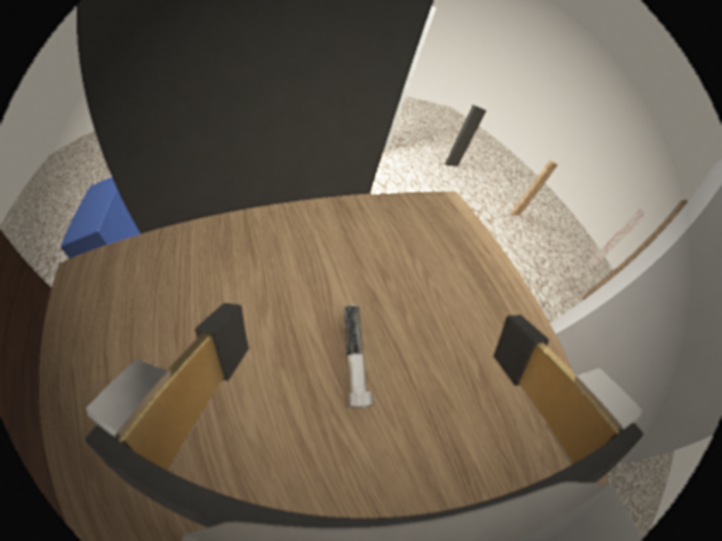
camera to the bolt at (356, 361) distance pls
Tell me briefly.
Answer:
About 189 millimeters.
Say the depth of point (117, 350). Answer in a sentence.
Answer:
It's about 146 millimeters away.
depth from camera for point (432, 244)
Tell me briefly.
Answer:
319 millimeters.
